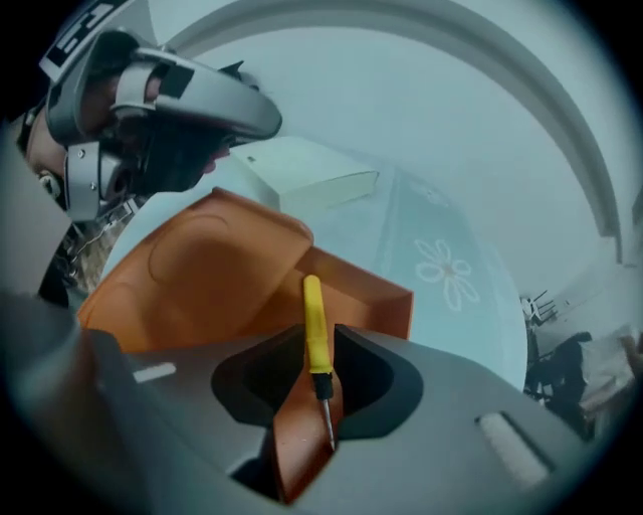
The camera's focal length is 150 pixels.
The camera sees the spot at pixel <435, 197> at a depth of 44.6 cm.
The camera sees the spot at pixel <258, 177> at a depth of 23.0 cm.
The camera sees the spot at pixel <373, 120> at a depth of 51.1 cm.
The camera sees the spot at pixel <353, 263> at a depth of 21.7 cm.
The camera sees the spot at pixel <351, 142> at a depth of 61.0 cm.
